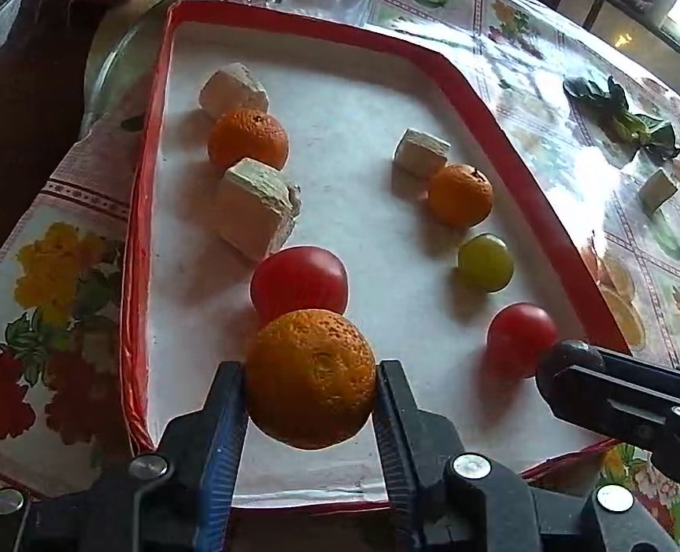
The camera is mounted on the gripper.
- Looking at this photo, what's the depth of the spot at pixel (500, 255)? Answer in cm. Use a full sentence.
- The camera sees the spot at pixel (500, 255) at a depth of 21.8 centimetres.
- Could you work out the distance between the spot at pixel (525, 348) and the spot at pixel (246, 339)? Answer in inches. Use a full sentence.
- The distance of the spot at pixel (525, 348) from the spot at pixel (246, 339) is about 4.3 inches.
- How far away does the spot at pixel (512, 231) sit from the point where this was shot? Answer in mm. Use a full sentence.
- Seen from the camera, the spot at pixel (512, 231) lies at a depth of 269 millimetres.
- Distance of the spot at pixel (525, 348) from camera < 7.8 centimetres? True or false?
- False
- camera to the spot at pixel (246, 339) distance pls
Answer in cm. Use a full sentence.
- From where the picture was taken, the spot at pixel (246, 339) is about 17.1 centimetres away.
